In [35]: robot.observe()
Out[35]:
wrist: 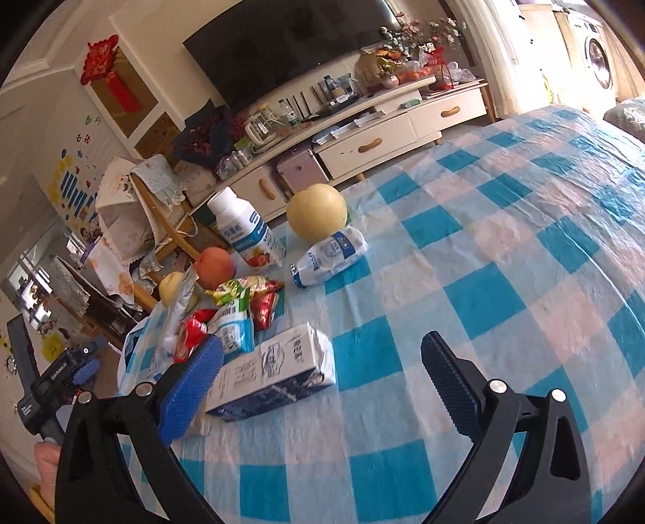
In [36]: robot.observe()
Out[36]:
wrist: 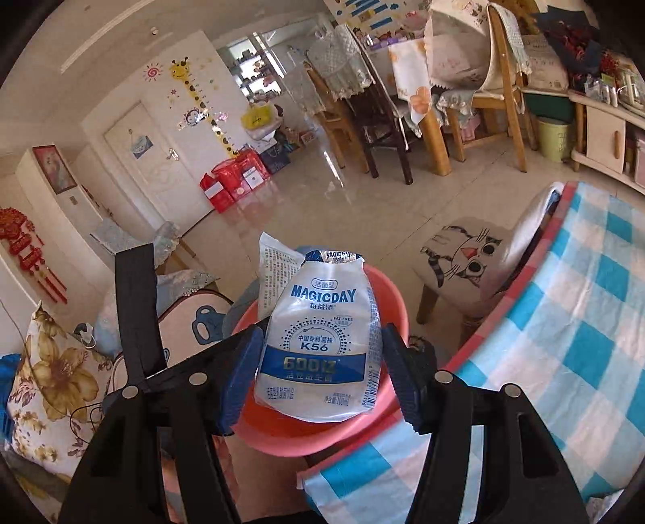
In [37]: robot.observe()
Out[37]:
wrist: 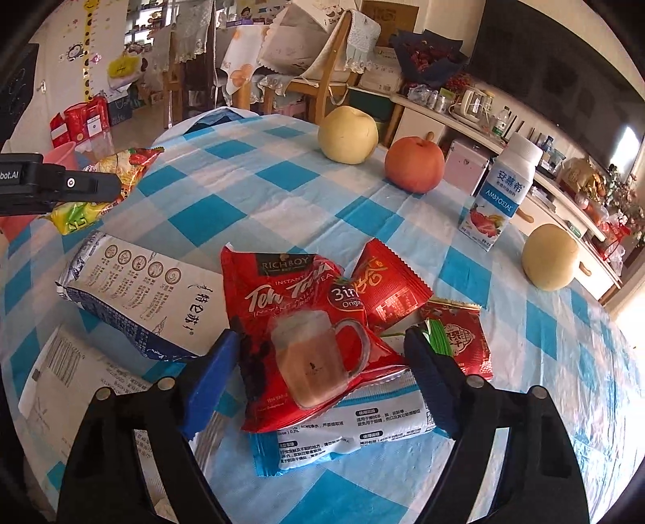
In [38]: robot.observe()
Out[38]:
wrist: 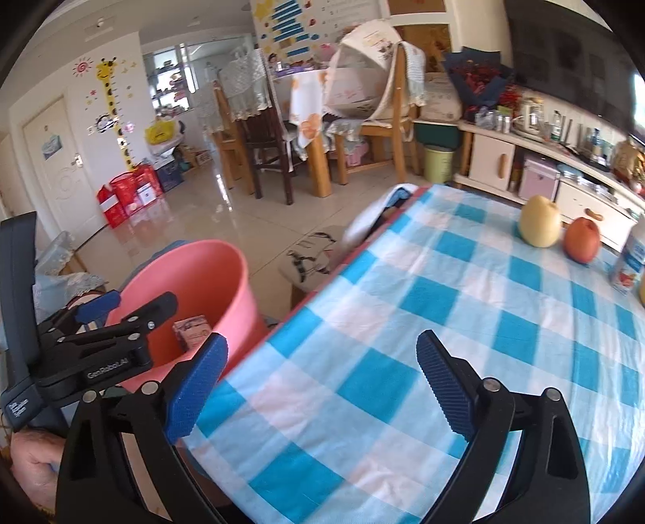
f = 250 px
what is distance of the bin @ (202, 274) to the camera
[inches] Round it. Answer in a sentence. Relative to the camera, the bin @ (202, 274) sits at a depth of 13 inches.
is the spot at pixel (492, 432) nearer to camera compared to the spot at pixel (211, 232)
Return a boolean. true
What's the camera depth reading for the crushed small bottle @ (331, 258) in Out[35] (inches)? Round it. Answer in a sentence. The crushed small bottle @ (331, 258) in Out[35] lies at roughly 12 inches from the camera.
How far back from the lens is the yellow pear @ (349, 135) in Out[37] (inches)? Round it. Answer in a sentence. The yellow pear @ (349, 135) in Out[37] is at a depth of 11 inches.
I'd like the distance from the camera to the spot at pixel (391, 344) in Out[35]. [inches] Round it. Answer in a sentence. The distance from the camera to the spot at pixel (391, 344) in Out[35] is 8 inches.
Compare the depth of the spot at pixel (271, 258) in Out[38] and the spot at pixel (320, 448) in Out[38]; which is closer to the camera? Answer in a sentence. In the depth comparison of the spot at pixel (271, 258) in Out[38] and the spot at pixel (320, 448) in Out[38], the closer one is the spot at pixel (320, 448) in Out[38].
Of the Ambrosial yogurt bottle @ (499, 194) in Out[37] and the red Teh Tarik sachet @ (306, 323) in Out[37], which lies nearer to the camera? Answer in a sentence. Between the Ambrosial yogurt bottle @ (499, 194) in Out[37] and the red Teh Tarik sachet @ (306, 323) in Out[37], the lens is nearest to the red Teh Tarik sachet.
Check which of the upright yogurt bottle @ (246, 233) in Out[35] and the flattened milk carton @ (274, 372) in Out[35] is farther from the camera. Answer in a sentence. Between the upright yogurt bottle @ (246, 233) in Out[35] and the flattened milk carton @ (274, 372) in Out[35], the more distant from the lens is the upright yogurt bottle.
